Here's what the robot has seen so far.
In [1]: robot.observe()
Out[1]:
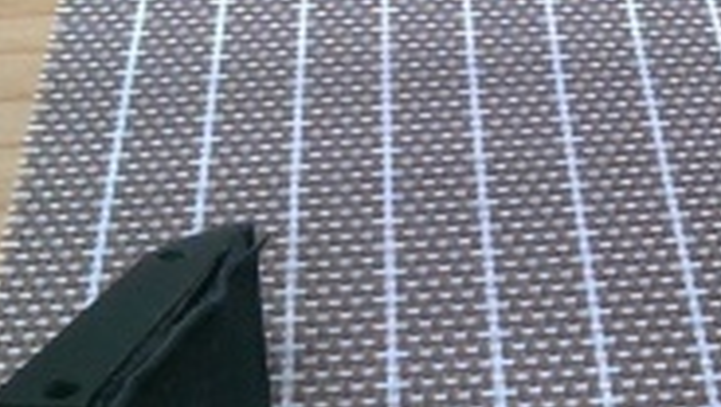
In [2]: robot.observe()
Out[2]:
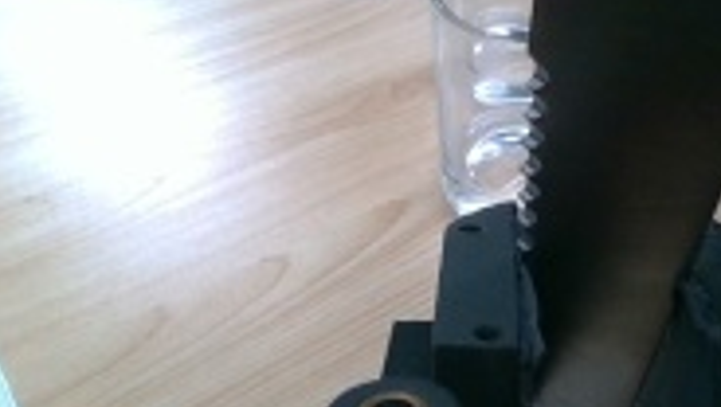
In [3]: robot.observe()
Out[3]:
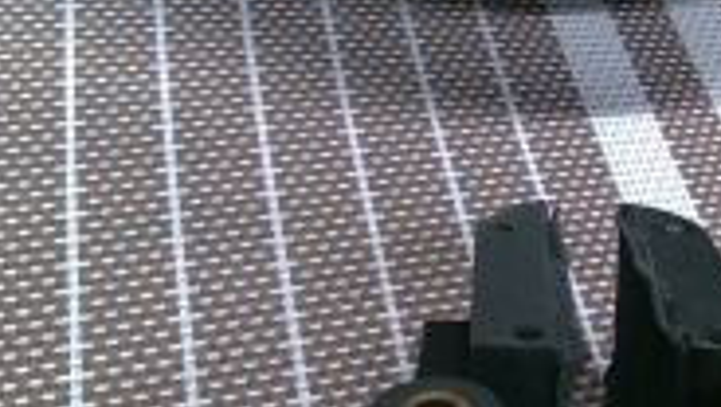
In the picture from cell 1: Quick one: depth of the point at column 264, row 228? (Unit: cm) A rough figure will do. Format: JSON {"answer_cm": 12}
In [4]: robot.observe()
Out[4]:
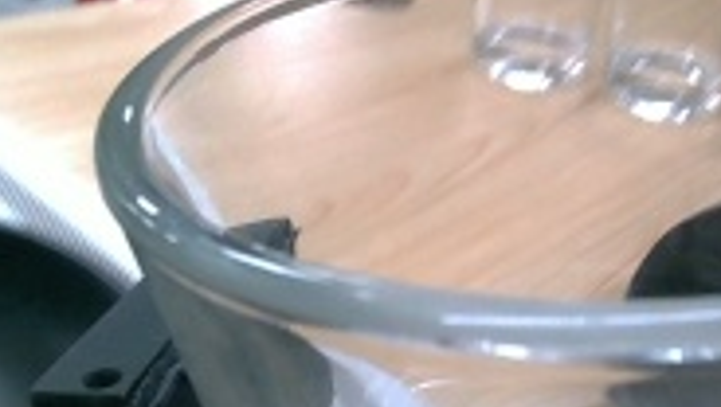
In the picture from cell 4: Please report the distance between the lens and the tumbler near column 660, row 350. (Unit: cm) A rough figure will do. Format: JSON {"answer_cm": 4}
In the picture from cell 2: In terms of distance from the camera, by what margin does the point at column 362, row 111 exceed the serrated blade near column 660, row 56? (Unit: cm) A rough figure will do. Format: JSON {"answer_cm": 29}
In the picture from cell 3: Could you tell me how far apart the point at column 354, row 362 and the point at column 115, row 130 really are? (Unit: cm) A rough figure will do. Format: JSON {"answer_cm": 5}
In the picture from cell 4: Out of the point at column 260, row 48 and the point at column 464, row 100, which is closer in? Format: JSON {"answer": "point at column 260, row 48"}
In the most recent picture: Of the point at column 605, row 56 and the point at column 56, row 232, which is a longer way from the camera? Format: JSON {"answer": "point at column 56, row 232"}
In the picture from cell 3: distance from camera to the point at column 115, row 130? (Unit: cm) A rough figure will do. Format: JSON {"answer_cm": 13}
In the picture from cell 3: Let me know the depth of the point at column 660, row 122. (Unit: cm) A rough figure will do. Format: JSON {"answer_cm": 13}
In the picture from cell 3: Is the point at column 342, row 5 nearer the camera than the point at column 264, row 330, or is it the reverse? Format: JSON {"answer": "point at column 264, row 330"}
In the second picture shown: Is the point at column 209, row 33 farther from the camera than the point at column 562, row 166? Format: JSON {"answer": true}
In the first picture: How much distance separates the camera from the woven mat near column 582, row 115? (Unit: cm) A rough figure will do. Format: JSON {"answer_cm": 12}
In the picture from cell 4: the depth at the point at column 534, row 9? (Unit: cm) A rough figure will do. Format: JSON {"answer_cm": 13}
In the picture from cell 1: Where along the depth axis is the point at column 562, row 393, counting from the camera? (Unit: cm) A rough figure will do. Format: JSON {"answer_cm": 10}
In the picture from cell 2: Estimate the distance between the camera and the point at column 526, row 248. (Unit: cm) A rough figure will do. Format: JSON {"answer_cm": 9}
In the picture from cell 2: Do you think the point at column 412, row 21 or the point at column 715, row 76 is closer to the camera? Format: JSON {"answer": "point at column 715, row 76"}
